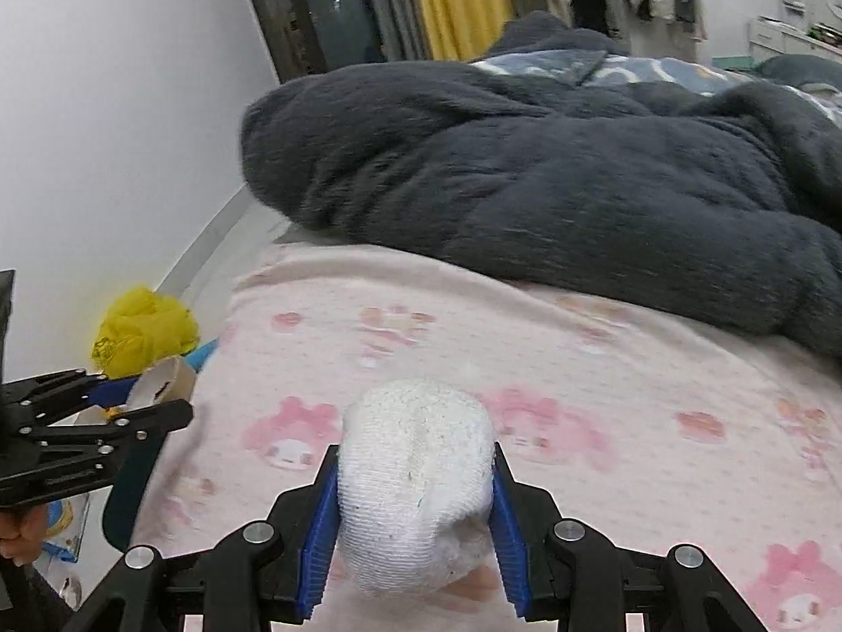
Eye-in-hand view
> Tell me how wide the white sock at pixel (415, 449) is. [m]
0.040 m.
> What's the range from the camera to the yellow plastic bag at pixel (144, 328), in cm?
95.2 cm.
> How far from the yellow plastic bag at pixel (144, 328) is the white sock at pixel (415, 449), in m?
1.119 m.
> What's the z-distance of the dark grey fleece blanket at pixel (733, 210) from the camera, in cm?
19.7 cm.
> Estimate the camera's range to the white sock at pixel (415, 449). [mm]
108 mm.
